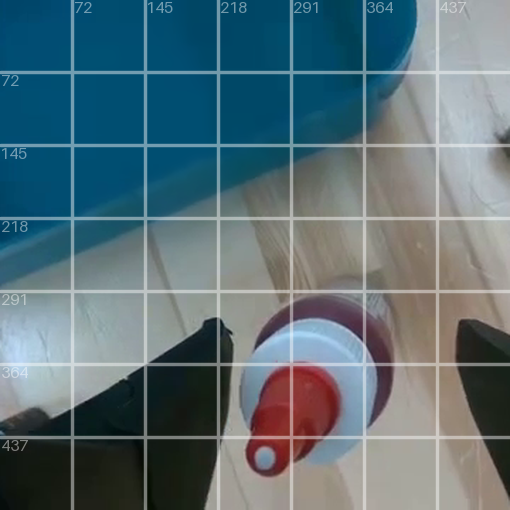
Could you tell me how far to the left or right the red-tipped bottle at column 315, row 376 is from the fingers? 8 mm left
